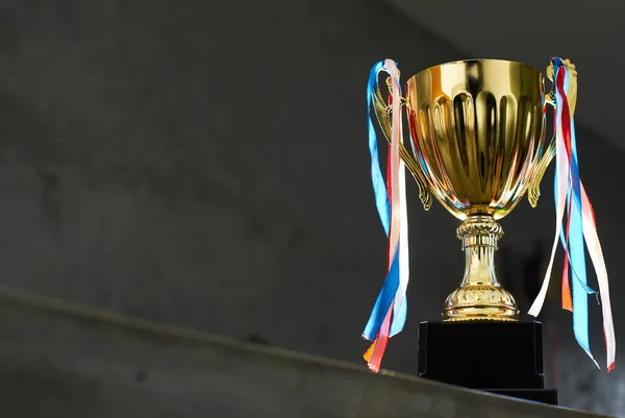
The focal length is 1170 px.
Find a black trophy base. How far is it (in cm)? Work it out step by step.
Position in the image: (486, 358)
Opposite edges: (419, 343), (544, 370)
Span in pixels = √((544 - 419)² + (370 - 343)²) = 128 px
True span ≈ 12.1 cm
Distance from the camera = focal length × true span / span in pixels = 1170 × 12.1 / 128 = 110.6 cm
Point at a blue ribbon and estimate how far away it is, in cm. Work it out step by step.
Position in the image: (575, 234)
Opposite edges: (558, 58), (590, 354)
Span in pixels = √((590 - 558)² + (354 - 58)²) = 298 px
True span ≈ 28.6 cm
Distance from the camera = focal length × true span / span in pixels = 1170 × 28.6 / 298 = 112.3 cm
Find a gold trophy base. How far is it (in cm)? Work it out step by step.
Position in the image: (480, 276)
Opposite edges: (479, 215), (480, 319)
Span in pixels = √((480 - 479)² + (319 - 215)²) = 104 px
True span ≈ 10.4 cm
Distance from the camera = focal length × true span / span in pixels = 1170 × 10.4 / 104 = 117.0 cm
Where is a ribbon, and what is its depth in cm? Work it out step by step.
Position in the image: (576, 232)
Opposite edges: (554, 57), (595, 361)
Span in pixels = √((595 - 554)² + (361 - 57)²) = 307 px
True span ≈ 30.1 cm
Distance from the camera = focal length × true span / span in pixels = 1170 × 30.1 / 307 = 114.7 cm
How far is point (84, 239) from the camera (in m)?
1.640
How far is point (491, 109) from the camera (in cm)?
118.5
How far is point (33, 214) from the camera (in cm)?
157.1
